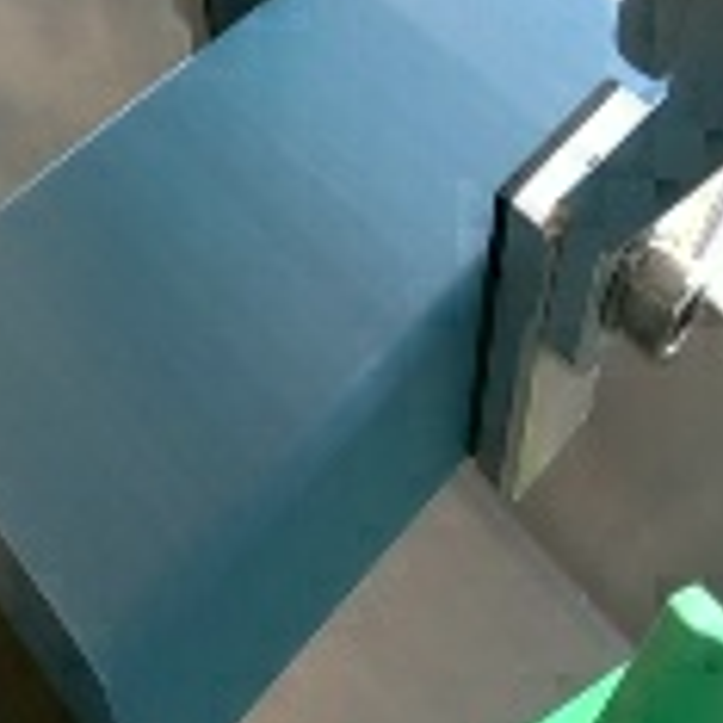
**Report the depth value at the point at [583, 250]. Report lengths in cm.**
roughly 11.1 centimetres

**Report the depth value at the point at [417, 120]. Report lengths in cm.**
roughly 12.2 centimetres

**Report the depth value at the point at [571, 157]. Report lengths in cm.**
roughly 11.2 centimetres

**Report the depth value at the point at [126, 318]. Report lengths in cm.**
roughly 10.7 centimetres

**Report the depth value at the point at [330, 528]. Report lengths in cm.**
roughly 11.1 centimetres

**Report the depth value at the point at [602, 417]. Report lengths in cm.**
roughly 58.1 centimetres

